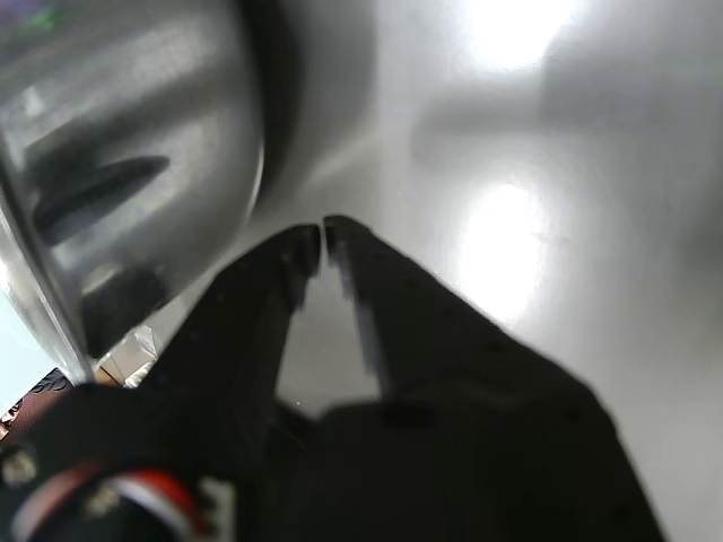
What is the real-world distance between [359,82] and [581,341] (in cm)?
11.0

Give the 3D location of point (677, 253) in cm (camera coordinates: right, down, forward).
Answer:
(9.1, -0.6, 10.9)

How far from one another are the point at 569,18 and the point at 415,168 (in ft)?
0.23

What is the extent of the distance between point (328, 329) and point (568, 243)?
125mm

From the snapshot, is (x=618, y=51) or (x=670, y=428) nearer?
(x=618, y=51)

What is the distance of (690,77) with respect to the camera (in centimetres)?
8.2

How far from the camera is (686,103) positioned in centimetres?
8.6

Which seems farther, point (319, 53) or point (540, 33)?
point (319, 53)

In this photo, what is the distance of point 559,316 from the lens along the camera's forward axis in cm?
14.7

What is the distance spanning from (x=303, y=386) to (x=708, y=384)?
21.3 cm

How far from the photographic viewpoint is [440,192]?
0.486ft

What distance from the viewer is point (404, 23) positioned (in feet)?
0.39

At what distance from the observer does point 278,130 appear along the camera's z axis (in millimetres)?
171

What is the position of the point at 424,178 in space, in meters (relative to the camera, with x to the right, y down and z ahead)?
(0.023, -0.030, 0.149)

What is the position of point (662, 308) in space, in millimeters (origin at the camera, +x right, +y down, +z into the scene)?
(94, 10, 121)

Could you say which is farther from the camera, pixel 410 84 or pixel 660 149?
pixel 410 84

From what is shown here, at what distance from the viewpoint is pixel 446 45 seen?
0.385ft

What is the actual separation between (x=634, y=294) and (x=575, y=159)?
4.5cm

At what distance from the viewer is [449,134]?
0.441 ft

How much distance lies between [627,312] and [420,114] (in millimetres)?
87

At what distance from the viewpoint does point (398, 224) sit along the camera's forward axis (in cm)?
16.6
